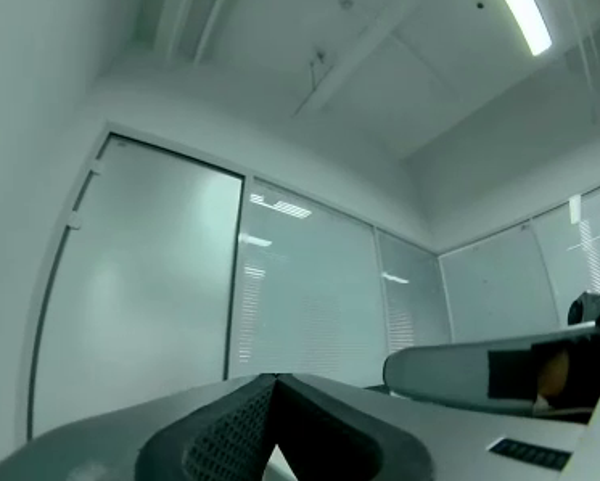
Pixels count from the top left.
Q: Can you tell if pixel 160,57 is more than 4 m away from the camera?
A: No
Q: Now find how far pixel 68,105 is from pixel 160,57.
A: 1.00 m
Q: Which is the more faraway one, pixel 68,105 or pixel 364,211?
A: Pixel 364,211
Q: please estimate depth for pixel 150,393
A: 0.85 m
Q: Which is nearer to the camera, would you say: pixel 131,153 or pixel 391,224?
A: Pixel 131,153
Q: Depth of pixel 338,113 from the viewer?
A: 2.70 m
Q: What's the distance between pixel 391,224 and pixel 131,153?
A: 2.38 m
